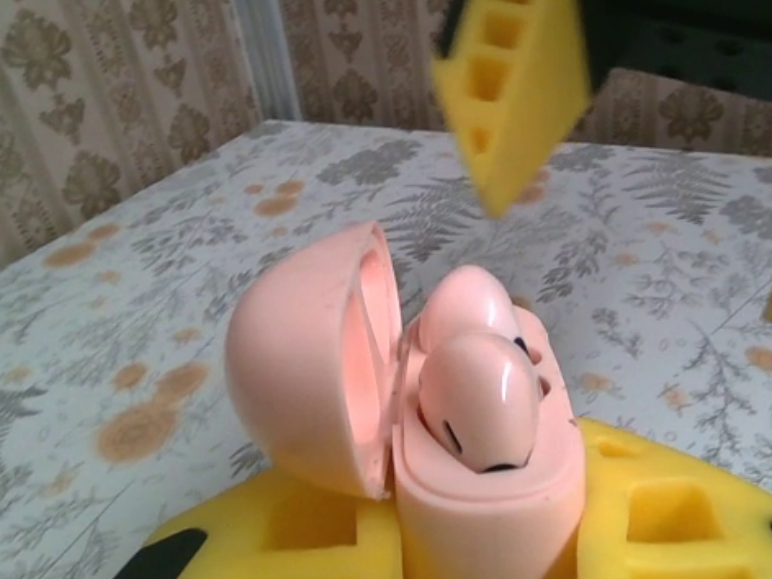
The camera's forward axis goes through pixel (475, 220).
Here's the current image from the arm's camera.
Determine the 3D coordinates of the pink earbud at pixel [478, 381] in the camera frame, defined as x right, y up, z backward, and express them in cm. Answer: (0.0, -1.6, -6.4)
